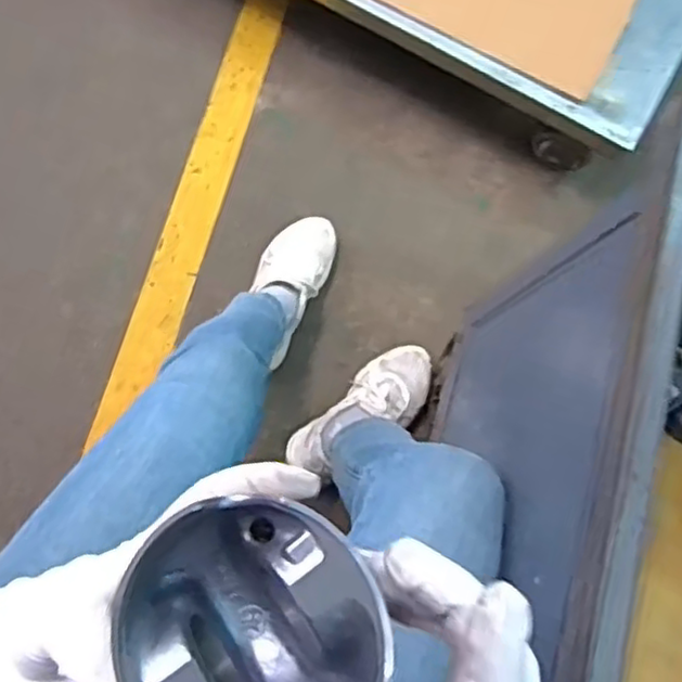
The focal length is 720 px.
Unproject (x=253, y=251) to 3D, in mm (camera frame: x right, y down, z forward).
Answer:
(-142, -143, 1112)

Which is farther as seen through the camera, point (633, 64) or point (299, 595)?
point (633, 64)

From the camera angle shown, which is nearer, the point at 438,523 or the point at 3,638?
the point at 3,638

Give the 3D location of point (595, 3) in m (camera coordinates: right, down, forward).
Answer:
(0.357, -0.491, 1.088)

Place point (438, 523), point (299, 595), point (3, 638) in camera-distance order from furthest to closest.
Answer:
1. point (438, 523)
2. point (3, 638)
3. point (299, 595)

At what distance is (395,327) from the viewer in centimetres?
117.9

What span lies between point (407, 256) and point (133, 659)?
99.0cm

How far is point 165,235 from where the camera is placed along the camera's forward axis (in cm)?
113.8

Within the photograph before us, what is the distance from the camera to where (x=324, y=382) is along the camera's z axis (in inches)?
45.72

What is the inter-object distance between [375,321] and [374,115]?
0.384 metres

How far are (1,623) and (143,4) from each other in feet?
3.983

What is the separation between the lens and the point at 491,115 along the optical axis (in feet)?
4.217

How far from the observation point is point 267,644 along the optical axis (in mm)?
288

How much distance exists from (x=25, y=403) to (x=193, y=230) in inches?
15.34

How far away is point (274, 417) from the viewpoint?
115.1 cm

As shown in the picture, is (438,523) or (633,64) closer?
(438,523)

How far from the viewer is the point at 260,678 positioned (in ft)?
0.905

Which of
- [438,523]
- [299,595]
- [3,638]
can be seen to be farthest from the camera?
[438,523]

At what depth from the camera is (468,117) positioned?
1292 millimetres

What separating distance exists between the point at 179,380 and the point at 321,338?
1.720ft

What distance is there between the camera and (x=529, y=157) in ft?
4.169

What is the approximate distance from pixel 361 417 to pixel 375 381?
89mm

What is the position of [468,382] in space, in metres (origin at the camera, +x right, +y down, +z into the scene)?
(0.143, 0.044, 0.911)
